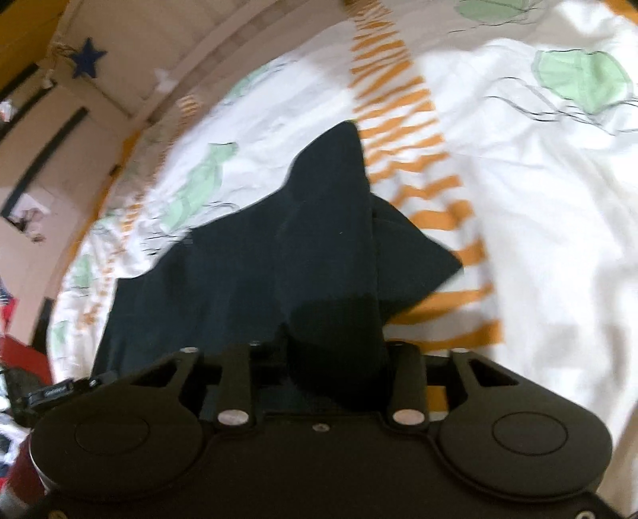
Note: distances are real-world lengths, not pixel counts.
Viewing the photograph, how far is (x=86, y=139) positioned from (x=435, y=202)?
1.544 meters

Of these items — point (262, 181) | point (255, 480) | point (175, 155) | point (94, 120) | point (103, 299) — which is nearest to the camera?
point (255, 480)

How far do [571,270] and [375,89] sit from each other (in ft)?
0.970

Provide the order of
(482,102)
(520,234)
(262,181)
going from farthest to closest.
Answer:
1. (262,181)
2. (482,102)
3. (520,234)

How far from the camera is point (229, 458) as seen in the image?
4.4 centimetres

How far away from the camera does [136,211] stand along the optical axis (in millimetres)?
772

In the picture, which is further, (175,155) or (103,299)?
(175,155)

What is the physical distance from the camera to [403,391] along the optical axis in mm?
66

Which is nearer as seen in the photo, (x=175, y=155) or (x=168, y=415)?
(x=168, y=415)

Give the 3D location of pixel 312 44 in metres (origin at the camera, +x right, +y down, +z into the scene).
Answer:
(-0.022, -0.524, 0.574)

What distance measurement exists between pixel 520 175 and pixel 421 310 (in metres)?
0.106

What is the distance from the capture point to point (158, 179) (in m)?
0.791

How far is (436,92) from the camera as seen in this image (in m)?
0.241

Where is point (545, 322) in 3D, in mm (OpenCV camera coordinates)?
(104, 27, 109)

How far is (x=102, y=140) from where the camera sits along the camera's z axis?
1.066 m

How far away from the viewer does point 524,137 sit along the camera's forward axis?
0.519 ft

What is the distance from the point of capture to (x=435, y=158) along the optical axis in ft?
0.670

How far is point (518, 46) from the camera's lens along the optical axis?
0.189 meters

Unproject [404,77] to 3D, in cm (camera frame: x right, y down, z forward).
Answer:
(9.3, -20.9, 27.9)

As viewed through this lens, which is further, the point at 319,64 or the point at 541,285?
the point at 319,64

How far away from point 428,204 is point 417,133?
0.086 metres

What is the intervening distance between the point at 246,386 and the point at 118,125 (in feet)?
5.400

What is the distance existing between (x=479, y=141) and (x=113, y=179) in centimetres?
144.7
